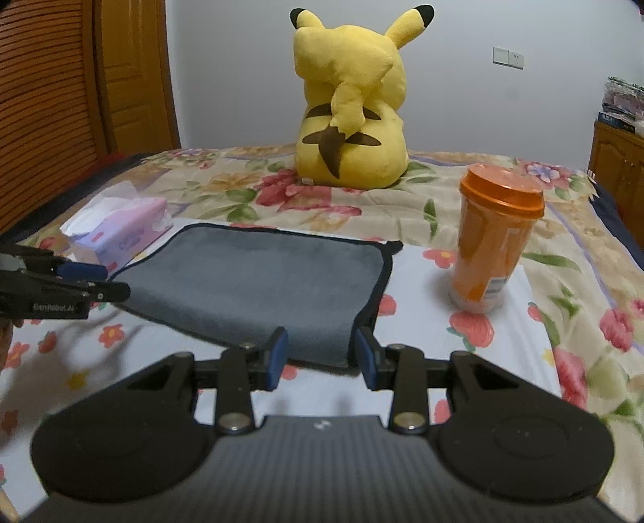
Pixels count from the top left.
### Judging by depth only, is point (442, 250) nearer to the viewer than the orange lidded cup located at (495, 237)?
No.

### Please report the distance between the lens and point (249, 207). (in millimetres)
548 mm, roughly.

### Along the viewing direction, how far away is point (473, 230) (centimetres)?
Somewhere near 23.8 cm.

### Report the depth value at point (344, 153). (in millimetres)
Depth: 535 mm.

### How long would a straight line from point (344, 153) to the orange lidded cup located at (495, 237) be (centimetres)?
approx 38.1 cm

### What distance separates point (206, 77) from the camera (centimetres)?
It's 147.2 cm away.

